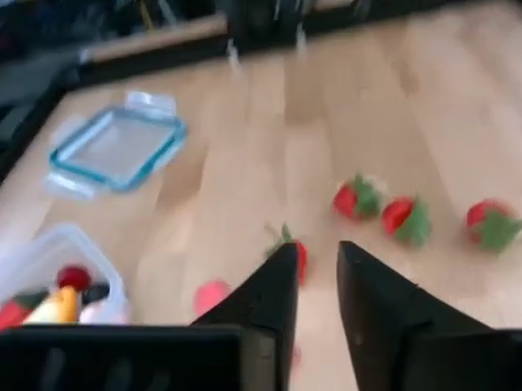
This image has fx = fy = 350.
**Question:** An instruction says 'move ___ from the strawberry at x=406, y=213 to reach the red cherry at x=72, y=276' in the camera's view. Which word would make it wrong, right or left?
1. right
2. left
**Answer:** 1

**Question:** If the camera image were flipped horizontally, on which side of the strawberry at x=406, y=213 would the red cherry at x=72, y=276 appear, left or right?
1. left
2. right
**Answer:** 2

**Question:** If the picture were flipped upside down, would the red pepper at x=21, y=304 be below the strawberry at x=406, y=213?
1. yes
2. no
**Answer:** 2

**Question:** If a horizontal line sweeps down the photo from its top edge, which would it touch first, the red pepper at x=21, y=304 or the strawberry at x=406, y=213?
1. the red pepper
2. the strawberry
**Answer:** 2

